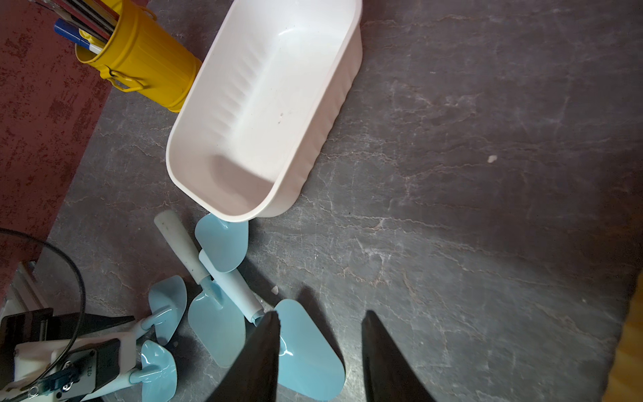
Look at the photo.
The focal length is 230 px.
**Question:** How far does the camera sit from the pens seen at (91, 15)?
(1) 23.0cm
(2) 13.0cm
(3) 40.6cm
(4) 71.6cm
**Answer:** 1

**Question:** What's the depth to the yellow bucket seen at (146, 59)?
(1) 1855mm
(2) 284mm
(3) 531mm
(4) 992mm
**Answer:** 2

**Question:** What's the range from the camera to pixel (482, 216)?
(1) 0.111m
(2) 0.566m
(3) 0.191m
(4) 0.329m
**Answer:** 3

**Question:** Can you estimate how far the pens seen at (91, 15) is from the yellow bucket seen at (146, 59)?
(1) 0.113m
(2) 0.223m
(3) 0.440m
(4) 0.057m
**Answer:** 4

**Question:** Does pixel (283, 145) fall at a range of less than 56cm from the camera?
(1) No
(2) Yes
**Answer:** 2

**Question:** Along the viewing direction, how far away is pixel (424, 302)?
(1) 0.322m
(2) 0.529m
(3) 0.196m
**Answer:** 3

